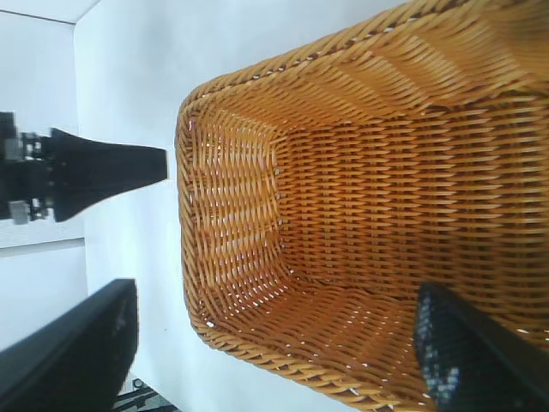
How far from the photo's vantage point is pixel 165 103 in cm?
51.9

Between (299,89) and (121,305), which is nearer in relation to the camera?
(121,305)

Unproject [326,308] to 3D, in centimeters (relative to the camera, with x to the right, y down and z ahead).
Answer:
(3.3, 7.3, 29.8)

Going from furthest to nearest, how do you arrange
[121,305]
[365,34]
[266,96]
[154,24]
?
[154,24]
[266,96]
[365,34]
[121,305]

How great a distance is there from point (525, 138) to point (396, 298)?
0.121 m

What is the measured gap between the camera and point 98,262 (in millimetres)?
747

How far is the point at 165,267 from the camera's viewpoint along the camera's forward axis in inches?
22.05

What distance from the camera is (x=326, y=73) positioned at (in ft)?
0.768

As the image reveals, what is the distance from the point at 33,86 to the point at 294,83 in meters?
0.666

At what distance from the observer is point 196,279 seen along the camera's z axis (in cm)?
32.4

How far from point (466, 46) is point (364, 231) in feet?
0.448

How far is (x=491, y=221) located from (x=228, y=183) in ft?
0.603

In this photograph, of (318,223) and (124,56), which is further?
(124,56)

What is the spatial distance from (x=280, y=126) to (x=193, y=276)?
12.9 cm

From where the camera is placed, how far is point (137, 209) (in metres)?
0.614

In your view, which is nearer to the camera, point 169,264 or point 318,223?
point 318,223

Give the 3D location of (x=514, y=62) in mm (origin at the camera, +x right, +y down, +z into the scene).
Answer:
(108, -63, 205)

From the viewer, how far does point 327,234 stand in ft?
1.056

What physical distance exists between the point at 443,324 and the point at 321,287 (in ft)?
0.734

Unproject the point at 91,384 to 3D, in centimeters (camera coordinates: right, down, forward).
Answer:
(-4.0, 3.9, 9.6)

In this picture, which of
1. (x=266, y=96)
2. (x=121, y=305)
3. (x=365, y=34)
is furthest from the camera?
(x=266, y=96)

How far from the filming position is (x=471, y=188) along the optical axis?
246 millimetres

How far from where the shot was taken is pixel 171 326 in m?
0.561
